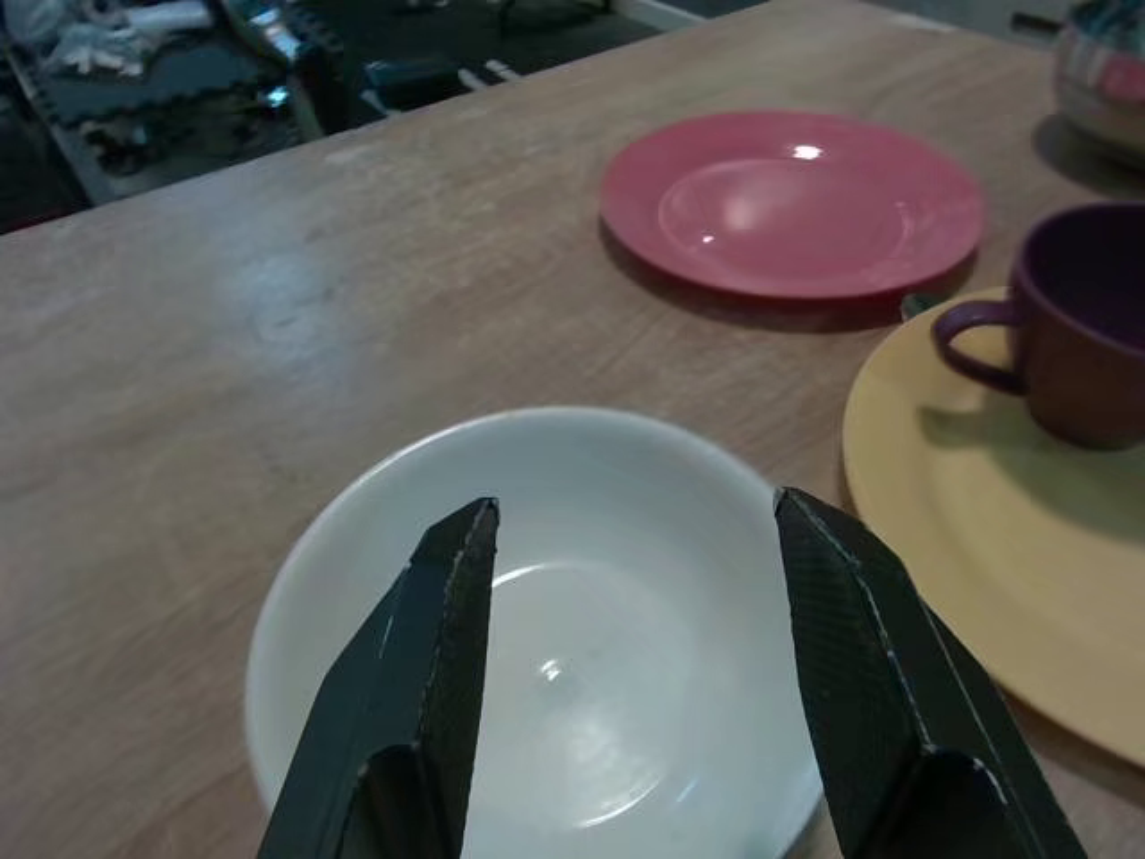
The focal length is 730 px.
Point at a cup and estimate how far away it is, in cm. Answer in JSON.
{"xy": [1099, 348], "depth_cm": 22.7}
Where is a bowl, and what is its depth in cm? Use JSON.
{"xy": [646, 729], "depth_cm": 20.9}
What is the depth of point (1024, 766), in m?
0.063
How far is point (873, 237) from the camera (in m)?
0.389
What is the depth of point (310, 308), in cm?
37.0
